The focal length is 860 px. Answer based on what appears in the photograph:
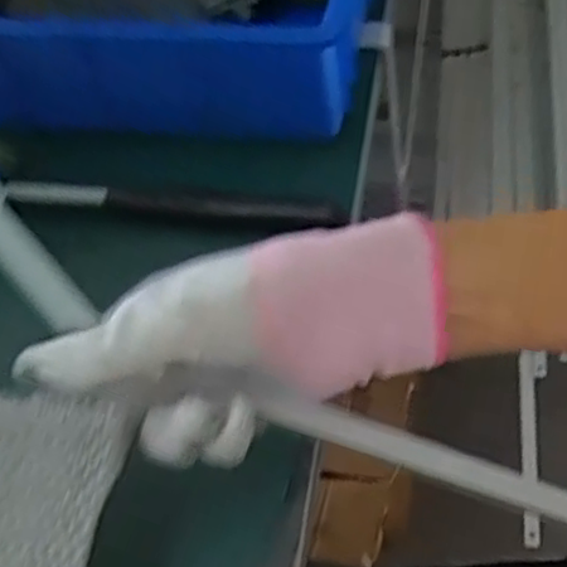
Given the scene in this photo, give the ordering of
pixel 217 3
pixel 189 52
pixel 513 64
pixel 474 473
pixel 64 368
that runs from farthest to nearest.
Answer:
pixel 513 64, pixel 217 3, pixel 189 52, pixel 474 473, pixel 64 368

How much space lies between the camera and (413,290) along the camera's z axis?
1.058 ft

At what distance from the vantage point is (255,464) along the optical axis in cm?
44.0

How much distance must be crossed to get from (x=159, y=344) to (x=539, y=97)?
0.577 m

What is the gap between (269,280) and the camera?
12.45 inches

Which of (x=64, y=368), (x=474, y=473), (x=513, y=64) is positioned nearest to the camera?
(x=64, y=368)

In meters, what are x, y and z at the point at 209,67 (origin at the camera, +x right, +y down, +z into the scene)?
(-0.040, -0.120, 0.487)

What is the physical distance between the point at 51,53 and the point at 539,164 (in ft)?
1.290

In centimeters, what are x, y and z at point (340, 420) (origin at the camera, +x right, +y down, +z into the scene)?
(2.3, 5.5, 34.7)

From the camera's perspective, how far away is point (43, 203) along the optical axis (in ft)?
1.647

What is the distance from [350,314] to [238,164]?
0.248 metres

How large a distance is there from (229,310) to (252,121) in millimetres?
233

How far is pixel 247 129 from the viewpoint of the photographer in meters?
0.532

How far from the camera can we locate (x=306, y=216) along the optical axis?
18.76 inches

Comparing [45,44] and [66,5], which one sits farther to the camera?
[66,5]

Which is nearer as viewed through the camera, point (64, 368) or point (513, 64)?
point (64, 368)

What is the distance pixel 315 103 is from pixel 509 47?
40.1cm

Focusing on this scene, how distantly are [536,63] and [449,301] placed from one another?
0.554 meters

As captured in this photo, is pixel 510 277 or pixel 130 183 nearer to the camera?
pixel 510 277

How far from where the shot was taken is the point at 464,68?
806mm

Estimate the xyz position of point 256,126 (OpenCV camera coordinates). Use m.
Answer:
(-0.015, -0.095, 0.527)

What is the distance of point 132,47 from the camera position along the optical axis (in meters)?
0.488

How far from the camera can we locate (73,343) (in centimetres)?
31.7
